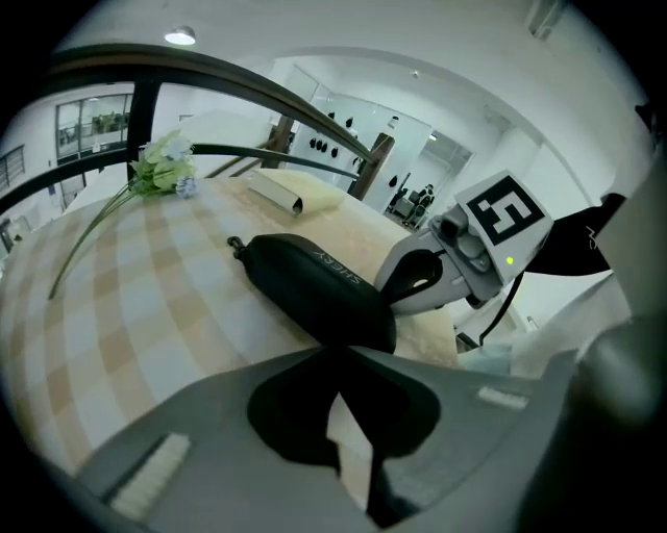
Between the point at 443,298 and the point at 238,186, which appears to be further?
the point at 238,186

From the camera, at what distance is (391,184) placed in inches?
115.90

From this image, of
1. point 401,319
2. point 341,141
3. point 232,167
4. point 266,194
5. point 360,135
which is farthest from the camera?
point 360,135

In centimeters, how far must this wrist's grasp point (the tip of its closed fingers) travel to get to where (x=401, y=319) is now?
12.9

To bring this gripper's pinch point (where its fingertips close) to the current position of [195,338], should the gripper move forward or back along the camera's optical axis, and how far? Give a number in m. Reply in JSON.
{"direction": "back", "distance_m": 0.021}

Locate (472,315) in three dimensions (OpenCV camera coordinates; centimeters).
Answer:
(155.2, 53.3, 140.3)

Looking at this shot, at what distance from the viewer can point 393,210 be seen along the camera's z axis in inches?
189.21

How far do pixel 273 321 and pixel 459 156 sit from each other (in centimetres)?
551.7

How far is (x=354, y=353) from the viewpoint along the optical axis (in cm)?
9.1

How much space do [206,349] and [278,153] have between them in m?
0.671

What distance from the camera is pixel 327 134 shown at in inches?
24.55

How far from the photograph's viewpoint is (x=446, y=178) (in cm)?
358.0

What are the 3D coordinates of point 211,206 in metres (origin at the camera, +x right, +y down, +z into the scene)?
(-0.201, -0.101, 0.206)

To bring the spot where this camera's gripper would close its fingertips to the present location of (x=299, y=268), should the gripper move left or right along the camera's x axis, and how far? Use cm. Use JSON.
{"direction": "left", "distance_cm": 3.7}

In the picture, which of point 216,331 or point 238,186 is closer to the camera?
point 216,331

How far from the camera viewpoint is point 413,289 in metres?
0.155

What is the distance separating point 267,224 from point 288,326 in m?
0.174

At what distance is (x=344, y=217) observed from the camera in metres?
0.413

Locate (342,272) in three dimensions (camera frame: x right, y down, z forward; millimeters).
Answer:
(6, 3, 134)

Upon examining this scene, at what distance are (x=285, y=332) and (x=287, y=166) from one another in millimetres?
4225

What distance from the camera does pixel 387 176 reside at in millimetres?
2910

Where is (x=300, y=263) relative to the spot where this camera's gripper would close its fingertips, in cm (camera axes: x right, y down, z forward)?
(-3.7, -5.8, 1.8)

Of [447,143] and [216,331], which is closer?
[216,331]

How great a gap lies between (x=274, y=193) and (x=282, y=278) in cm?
23.6

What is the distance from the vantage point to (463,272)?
0.412 ft

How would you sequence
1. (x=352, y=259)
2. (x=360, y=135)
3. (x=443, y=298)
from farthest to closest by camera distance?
(x=360, y=135) > (x=352, y=259) > (x=443, y=298)

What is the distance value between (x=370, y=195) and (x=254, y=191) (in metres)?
3.397
